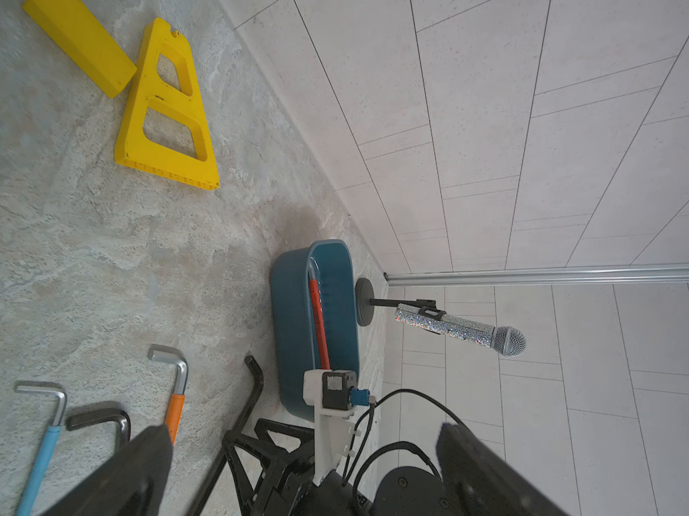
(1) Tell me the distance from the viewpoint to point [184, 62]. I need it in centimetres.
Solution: 25.6 centimetres
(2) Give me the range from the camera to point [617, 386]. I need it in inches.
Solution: 29.2 inches
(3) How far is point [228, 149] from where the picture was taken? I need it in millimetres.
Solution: 321 millimetres
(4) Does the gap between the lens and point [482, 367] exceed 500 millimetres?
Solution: yes
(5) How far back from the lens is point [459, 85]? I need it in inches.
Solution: 16.7 inches
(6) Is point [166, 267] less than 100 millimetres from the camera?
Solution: no
